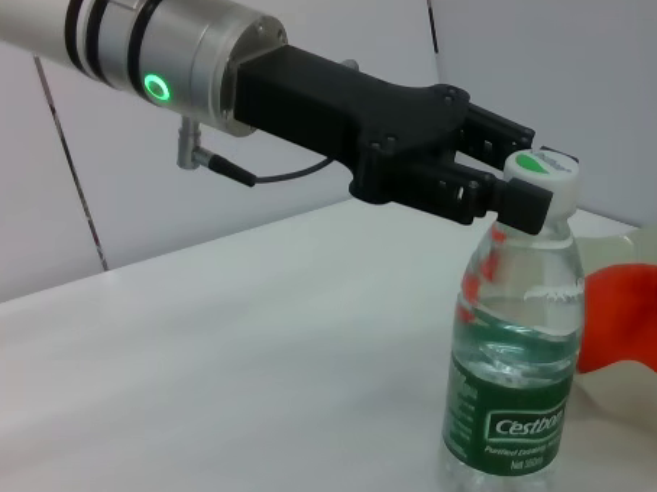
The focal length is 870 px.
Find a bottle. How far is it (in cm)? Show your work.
Position in the image: (520, 298)
Edges: (454, 323), (580, 339)
Size in the image = √((580 - 454)² + (339 - 323)²) = 127 px
Physical size ≈ 5.8 cm
Distance = focal length · physical size / size in the image = 870 · 5.8 / 127 = 39.7 cm
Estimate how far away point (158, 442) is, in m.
0.57
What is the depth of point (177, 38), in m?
0.39
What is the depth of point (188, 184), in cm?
91.8
